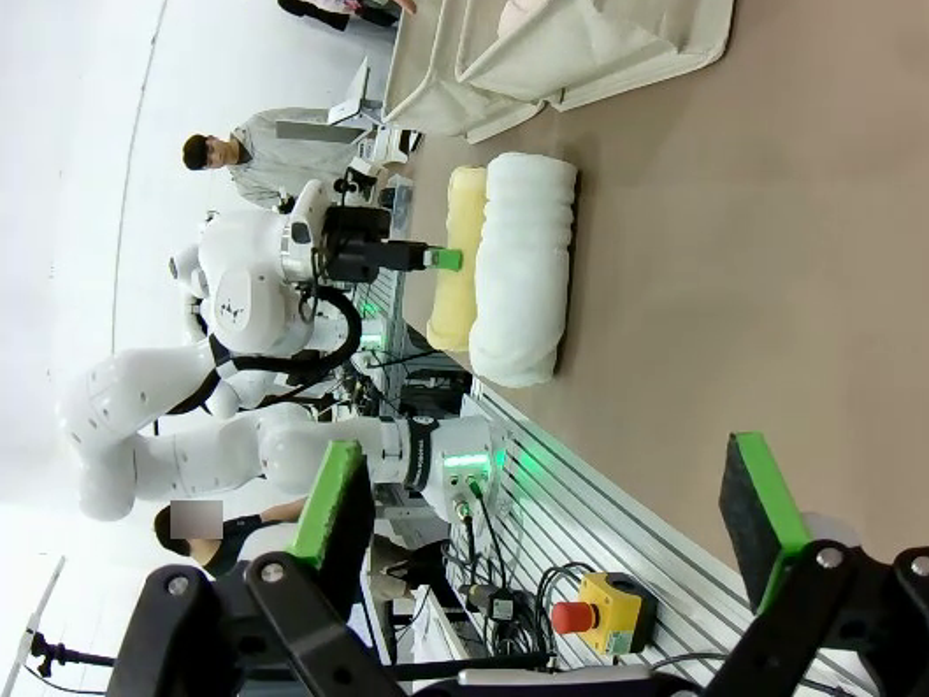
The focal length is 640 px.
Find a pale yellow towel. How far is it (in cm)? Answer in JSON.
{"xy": [453, 309], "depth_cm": 70.1}
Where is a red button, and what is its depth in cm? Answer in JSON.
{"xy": [569, 617], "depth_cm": 62.1}
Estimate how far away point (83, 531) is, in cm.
339.8
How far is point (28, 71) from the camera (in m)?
3.706
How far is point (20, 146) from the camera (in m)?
3.711
